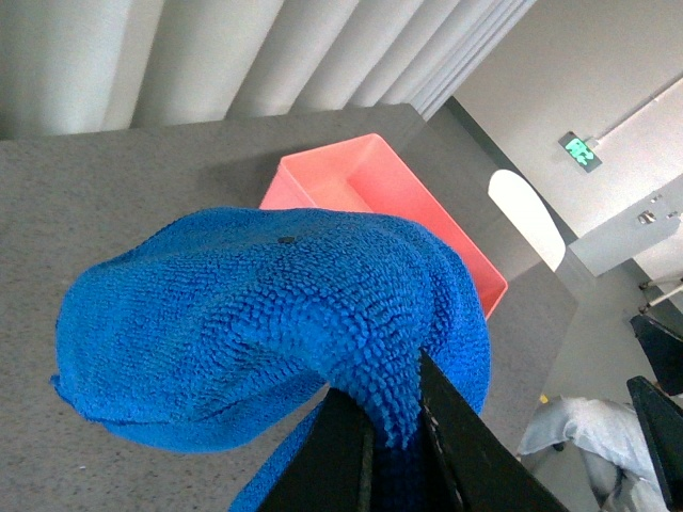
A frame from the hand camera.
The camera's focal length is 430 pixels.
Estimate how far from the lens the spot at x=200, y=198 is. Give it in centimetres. 54.8 cm
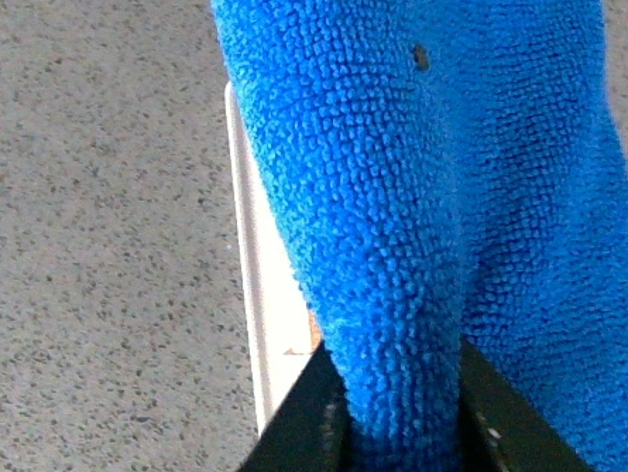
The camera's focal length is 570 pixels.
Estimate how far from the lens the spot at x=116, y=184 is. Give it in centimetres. 25.8 cm
